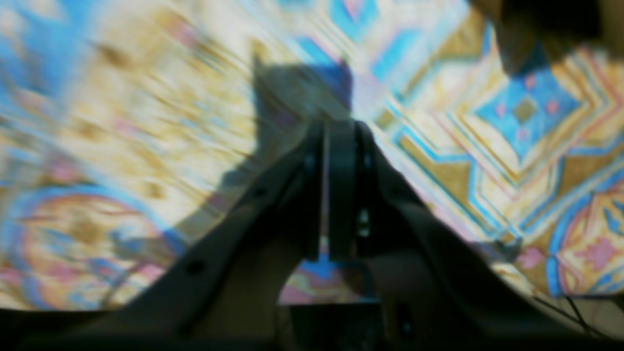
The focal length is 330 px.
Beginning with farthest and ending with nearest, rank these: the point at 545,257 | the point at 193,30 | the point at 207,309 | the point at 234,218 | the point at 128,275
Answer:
the point at 128,275
the point at 545,257
the point at 193,30
the point at 234,218
the point at 207,309

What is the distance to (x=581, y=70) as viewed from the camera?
10.7 cm

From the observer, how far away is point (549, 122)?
0.12 m

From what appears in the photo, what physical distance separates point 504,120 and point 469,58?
1.09 inches

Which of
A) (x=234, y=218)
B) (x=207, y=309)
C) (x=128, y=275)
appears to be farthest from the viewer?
(x=128, y=275)

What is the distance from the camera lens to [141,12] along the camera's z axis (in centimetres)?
11.4

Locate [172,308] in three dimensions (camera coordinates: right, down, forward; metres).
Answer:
(-0.023, 0.022, 0.057)

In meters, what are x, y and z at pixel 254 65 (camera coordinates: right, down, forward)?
(-0.020, -0.040, 0.117)

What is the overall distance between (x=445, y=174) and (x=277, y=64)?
3.05 inches

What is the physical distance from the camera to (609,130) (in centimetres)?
11.4

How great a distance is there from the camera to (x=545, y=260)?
0.14 m

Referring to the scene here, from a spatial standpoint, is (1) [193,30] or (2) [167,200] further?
(2) [167,200]

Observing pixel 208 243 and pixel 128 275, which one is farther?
pixel 128 275

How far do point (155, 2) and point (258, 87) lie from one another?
43 mm

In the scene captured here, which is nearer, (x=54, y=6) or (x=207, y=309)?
(x=207, y=309)

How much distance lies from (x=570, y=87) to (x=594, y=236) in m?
0.07

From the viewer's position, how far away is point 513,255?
13.9 cm

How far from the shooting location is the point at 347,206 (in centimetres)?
9.5

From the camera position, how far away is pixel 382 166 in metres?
0.09

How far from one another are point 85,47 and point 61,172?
0.06 m

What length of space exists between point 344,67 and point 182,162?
7.4 cm

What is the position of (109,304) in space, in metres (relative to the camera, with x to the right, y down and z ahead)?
(-0.098, 0.063, 0.169)

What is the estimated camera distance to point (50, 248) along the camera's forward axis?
0.525 ft
